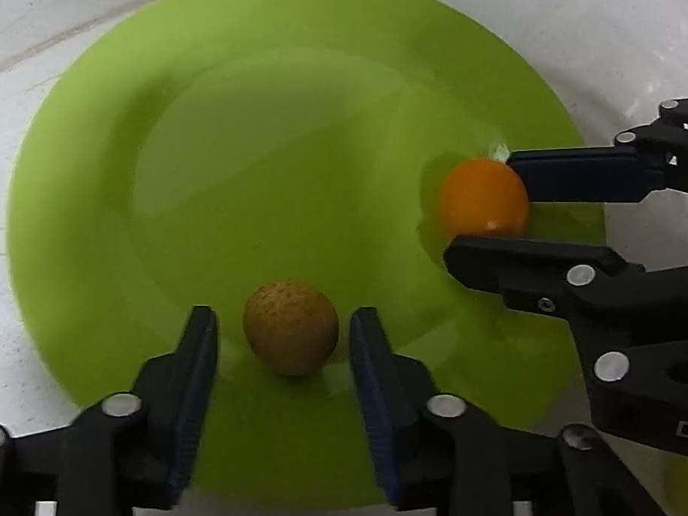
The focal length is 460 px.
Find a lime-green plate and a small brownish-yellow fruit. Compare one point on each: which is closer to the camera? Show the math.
Lime-green plate: pixel (289, 115), depth ~ 18.1 cm
Small brownish-yellow fruit: pixel (291, 328), depth ~ 11.4 cm
Comparison: 11.4 < 18.1
Closer to the camera: small brownish-yellow fruit
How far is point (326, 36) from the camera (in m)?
0.20
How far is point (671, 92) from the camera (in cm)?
21.2
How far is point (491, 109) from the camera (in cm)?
17.7
